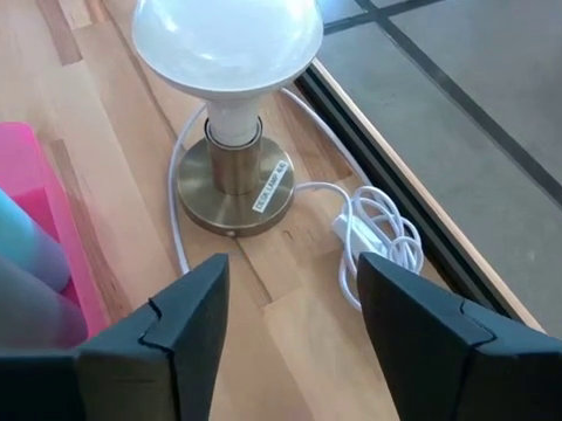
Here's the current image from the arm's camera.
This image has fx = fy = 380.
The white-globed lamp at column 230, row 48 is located 11.3 centimeters from the end effector's fingertips.
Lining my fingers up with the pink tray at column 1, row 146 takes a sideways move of 19.8 centimeters to the left.
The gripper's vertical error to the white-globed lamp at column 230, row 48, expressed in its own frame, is 6.3 centimeters up.
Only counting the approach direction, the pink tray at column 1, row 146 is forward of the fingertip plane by 16.9 centimeters.
